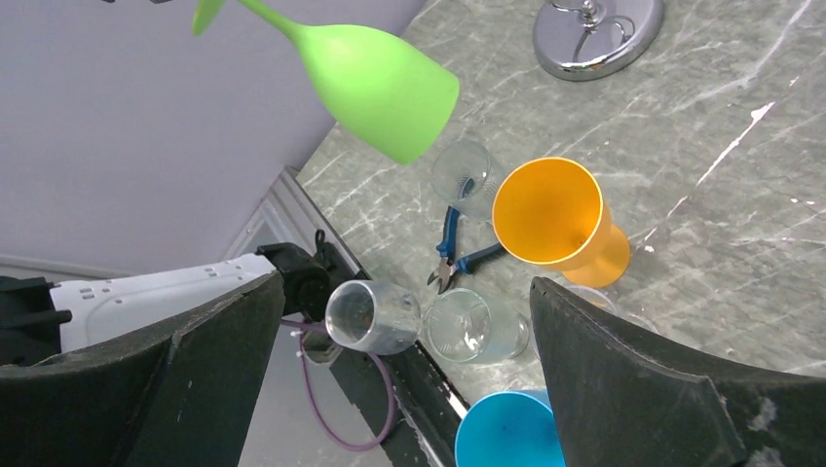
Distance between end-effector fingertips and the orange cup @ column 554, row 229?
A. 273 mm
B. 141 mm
A.
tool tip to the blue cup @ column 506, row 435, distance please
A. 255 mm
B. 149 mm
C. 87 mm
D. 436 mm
A.
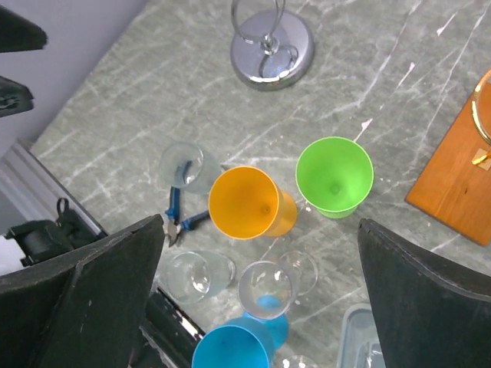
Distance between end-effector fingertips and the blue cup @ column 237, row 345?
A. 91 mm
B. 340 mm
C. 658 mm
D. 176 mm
B.
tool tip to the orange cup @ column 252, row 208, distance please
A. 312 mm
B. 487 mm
A.
